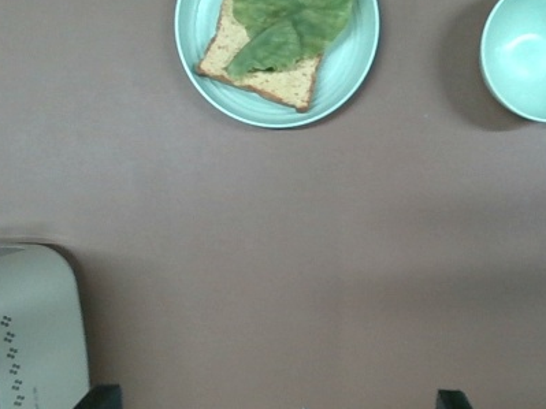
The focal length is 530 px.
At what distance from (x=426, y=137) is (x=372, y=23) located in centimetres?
12.5

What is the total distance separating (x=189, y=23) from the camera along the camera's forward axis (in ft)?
1.764

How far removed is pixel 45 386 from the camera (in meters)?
0.479

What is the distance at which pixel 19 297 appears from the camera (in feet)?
1.517

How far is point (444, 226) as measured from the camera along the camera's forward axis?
0.538 m

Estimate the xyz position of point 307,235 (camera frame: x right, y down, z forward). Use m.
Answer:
(0.036, 0.033, 0.550)

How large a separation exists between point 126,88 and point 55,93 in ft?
0.243

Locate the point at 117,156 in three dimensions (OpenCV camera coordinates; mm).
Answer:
(-160, -49, 562)

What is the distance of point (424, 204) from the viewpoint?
538 mm

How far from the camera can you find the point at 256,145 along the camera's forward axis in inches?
21.62

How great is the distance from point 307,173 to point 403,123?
110 mm

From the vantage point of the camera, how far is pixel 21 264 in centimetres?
49.5

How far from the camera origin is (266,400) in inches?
22.21

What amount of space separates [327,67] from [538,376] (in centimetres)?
39.3

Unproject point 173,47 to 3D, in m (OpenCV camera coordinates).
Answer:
(-0.100, -0.160, 0.551)

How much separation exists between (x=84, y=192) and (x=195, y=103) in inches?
5.84

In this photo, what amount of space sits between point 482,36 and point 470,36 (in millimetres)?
51

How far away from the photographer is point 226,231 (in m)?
0.557
